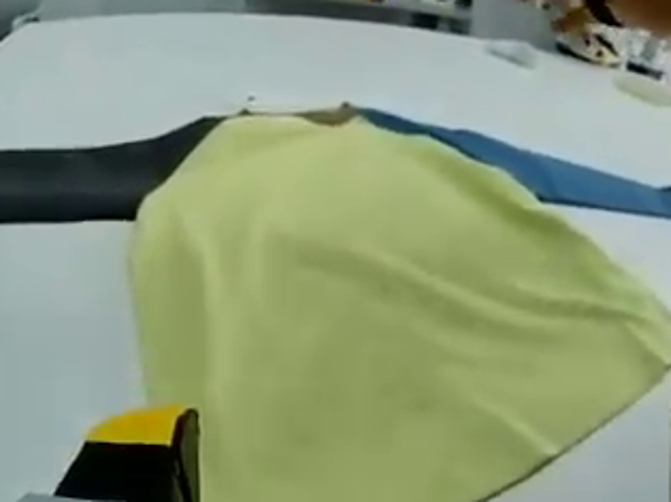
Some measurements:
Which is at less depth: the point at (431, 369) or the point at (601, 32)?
point at (431, 369)
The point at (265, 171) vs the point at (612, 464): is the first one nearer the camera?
No
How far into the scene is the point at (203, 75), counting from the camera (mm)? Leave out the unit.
561
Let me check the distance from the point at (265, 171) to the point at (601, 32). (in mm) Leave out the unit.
1405
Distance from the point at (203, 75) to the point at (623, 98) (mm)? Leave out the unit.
1011
